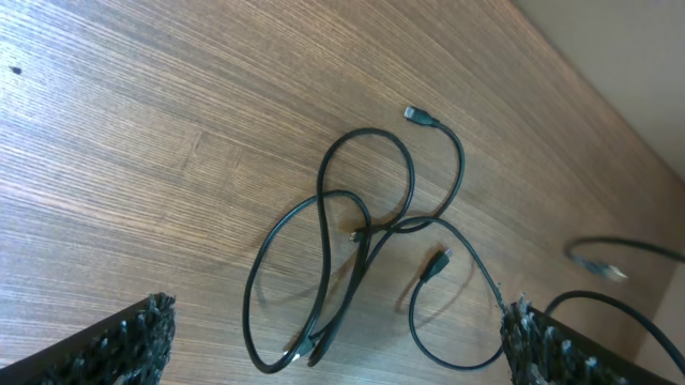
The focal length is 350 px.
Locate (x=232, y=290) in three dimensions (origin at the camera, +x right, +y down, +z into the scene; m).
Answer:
(-0.104, 0.091, 0.326)

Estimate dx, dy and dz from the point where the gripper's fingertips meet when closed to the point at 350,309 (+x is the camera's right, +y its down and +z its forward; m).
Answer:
(0.009, 0.096, 0.293)

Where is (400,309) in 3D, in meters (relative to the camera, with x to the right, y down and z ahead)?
(0.069, 0.141, 0.420)

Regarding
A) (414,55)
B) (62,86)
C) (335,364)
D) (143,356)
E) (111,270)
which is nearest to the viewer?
(143,356)

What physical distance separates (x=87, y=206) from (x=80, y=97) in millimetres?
82

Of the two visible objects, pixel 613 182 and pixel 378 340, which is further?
pixel 613 182

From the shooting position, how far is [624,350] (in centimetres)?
70.2

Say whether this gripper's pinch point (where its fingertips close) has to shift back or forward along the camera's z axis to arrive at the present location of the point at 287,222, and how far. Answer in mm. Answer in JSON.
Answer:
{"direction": "forward", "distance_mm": 241}

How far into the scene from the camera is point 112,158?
265 millimetres

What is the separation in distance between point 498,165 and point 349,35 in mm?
253

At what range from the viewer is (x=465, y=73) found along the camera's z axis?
1.293ft

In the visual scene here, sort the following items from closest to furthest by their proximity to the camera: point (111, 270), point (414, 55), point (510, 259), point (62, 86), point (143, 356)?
1. point (143, 356)
2. point (62, 86)
3. point (111, 270)
4. point (414, 55)
5. point (510, 259)

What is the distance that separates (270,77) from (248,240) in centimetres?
14.8

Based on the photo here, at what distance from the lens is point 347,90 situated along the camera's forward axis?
0.337m

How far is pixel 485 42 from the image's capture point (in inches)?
15.68

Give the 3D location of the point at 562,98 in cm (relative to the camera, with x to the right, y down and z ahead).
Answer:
(30.1, -13.0, 47.4)

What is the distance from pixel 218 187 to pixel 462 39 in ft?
0.998

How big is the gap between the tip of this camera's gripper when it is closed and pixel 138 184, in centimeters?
24.7

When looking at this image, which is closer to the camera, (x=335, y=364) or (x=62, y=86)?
(x=62, y=86)

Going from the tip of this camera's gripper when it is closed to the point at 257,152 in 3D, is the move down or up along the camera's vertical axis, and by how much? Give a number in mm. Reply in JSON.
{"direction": "up", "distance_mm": 71}

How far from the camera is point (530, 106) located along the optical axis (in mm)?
449

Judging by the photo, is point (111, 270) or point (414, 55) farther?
point (414, 55)

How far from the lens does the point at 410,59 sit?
1.183 feet

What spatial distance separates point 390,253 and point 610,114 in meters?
0.426

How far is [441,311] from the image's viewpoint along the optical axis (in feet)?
1.480

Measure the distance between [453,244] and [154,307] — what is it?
398 millimetres

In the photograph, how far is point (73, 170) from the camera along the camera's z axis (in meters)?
0.256
